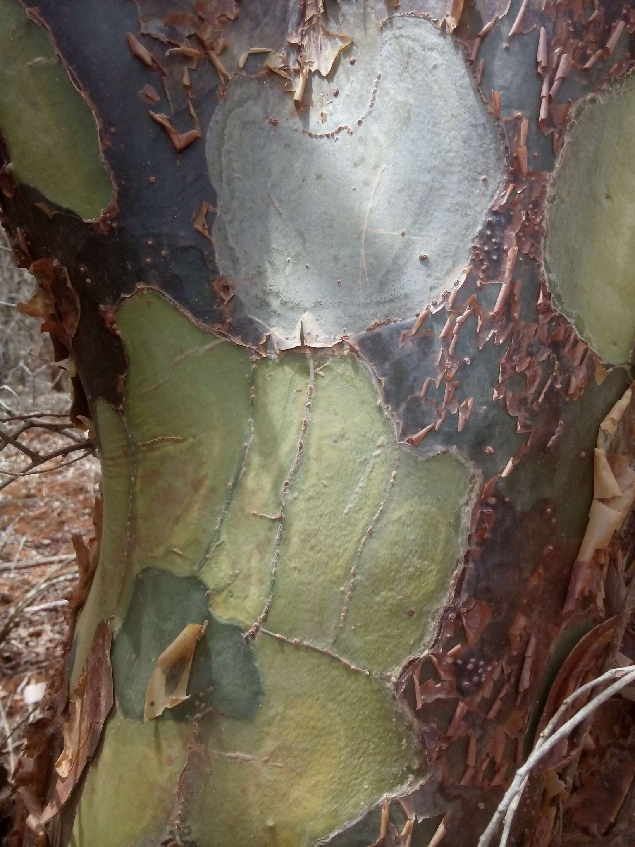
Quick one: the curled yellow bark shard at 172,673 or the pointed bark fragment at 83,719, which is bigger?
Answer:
the pointed bark fragment
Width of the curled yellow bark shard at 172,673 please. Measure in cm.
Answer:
approximately 1.8 cm
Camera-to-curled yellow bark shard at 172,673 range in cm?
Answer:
approximately 54.9 cm
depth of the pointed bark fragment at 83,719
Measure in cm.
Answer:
approximately 59.5 cm
